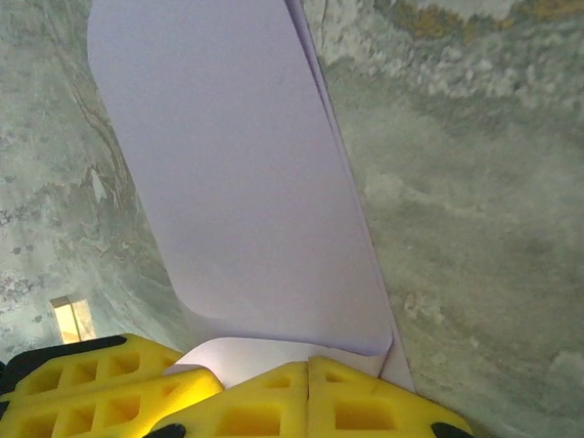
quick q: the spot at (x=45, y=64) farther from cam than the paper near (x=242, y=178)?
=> Yes
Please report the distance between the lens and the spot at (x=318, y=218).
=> 0.081 metres
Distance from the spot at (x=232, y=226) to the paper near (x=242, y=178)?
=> 0.016 metres
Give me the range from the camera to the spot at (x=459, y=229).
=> 0.058 metres
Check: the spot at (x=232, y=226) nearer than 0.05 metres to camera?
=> No
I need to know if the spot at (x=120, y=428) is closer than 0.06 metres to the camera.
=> No
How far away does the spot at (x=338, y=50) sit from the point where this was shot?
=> 0.068 metres
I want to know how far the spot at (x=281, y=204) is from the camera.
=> 0.089 metres
